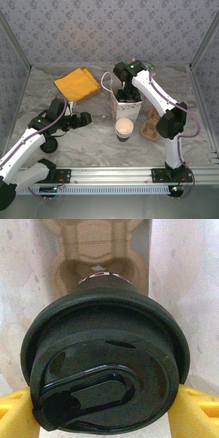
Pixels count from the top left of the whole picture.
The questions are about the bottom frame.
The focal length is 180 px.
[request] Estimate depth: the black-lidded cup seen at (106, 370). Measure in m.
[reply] Its depth is about 0.075 metres.
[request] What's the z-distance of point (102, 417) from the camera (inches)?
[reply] Roughly 3.6 inches from the viewpoint.
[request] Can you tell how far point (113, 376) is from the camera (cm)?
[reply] Its depth is about 8.0 centimetres.
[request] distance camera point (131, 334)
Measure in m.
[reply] It's about 0.069 metres away.
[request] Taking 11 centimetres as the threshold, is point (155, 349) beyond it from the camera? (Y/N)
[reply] N.
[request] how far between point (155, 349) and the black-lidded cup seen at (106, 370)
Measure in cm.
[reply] Estimated: 2.2 centimetres.
